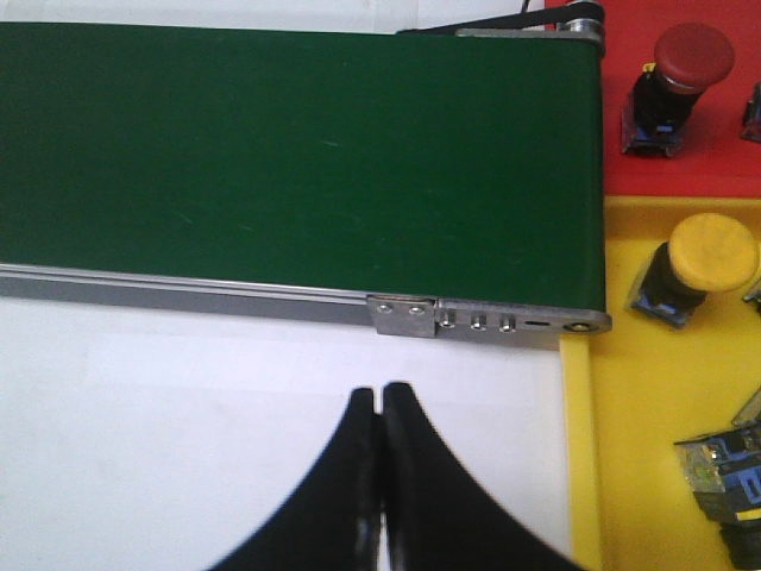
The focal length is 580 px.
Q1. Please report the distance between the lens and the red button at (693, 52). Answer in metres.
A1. About 0.296 m.

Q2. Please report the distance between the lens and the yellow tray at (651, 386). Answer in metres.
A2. About 0.320 m.

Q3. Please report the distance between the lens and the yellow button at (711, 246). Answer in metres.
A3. About 0.264 m.

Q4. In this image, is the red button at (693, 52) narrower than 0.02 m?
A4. No.

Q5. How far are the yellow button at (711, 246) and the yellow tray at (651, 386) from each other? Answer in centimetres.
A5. About 9.2 cm.

